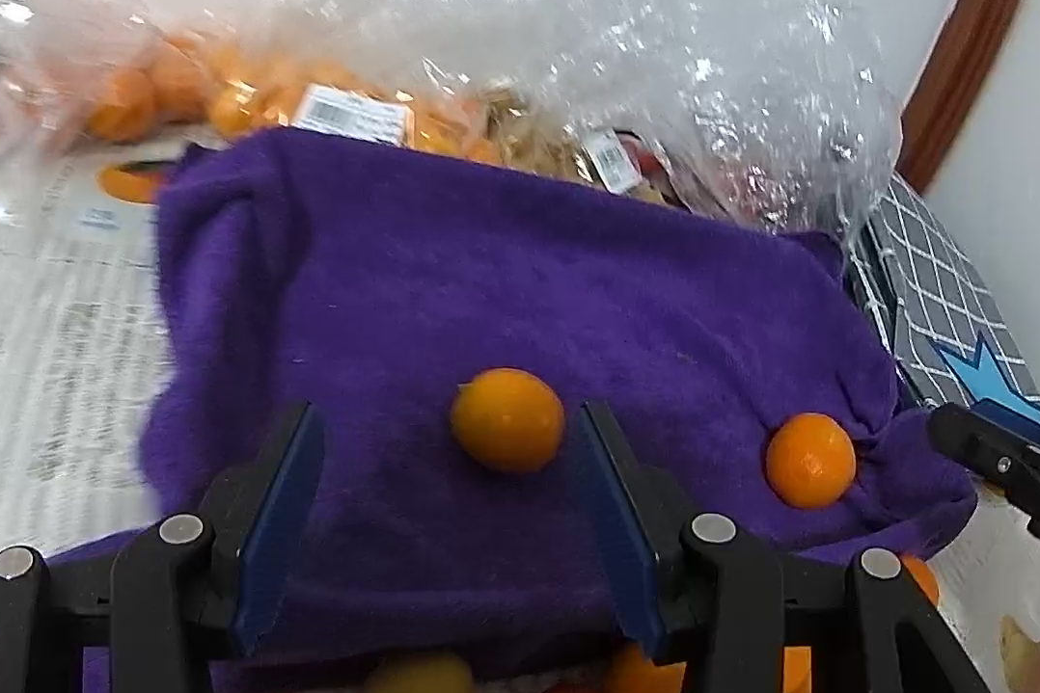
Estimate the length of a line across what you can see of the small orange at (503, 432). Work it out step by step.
Actual size ~ 3.2 cm
Endpoints: (491, 469), (524, 371)
Apparent size = sqrt((524 - 491)**2 + (469 - 371)**2) = 103 px
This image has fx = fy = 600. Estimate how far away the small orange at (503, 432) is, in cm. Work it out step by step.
Distance from the camera = focal length * actual size / apparent size = 600 * 3.2 / 103 = 18.6 cm
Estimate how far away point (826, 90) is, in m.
0.32
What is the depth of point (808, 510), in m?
0.19
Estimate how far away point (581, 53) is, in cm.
36.0
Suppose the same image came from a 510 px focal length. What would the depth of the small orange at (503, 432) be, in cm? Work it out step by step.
Distance from the camera = focal length * actual size / apparent size = 510 * 3.2 / 103 = 15.8 cm
